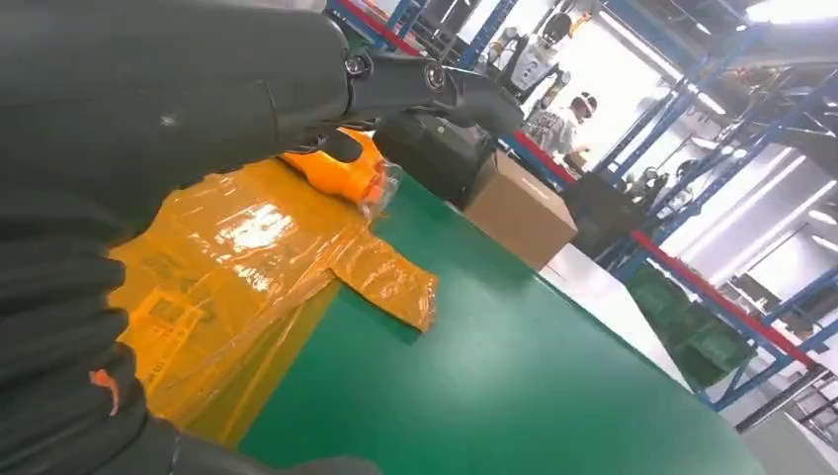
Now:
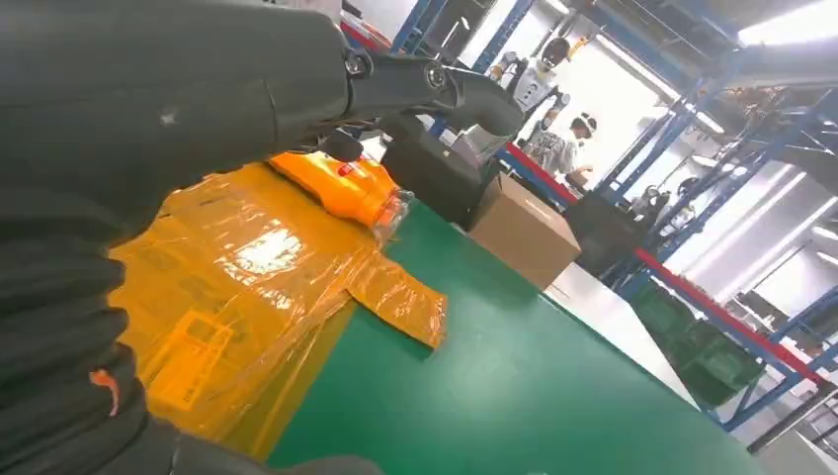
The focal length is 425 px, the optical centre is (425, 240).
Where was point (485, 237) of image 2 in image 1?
[480, 217]
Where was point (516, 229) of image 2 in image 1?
[511, 208]
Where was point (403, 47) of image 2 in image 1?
[400, 20]
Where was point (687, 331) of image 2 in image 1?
[681, 313]
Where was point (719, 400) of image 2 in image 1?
[710, 381]
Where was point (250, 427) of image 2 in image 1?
[217, 415]
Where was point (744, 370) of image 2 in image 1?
[736, 352]
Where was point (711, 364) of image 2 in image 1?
[703, 346]
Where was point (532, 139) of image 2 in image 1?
[531, 118]
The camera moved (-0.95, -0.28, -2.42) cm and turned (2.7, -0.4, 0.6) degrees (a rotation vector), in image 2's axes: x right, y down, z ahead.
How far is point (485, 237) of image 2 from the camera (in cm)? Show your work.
Same point in image 1: (480, 217)
Lens distortion: small
With the camera's turn undone = (480, 217) rotated by (-2.7, 0.4, -0.6) degrees = (483, 236)
Disparity in x = 483 - 485 = -2 px, too small to triangulate
Depth ≈ 93.4 cm
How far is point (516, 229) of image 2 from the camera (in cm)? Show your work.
Same point in image 1: (511, 208)
Lens distortion: small
With the camera's turn undone = (511, 208) rotated by (-2.7, 0.4, -0.6) degrees = (514, 227)
Disparity in x = 514 - 516 = -2 px, too small to triangulate
Depth ≈ 91.8 cm
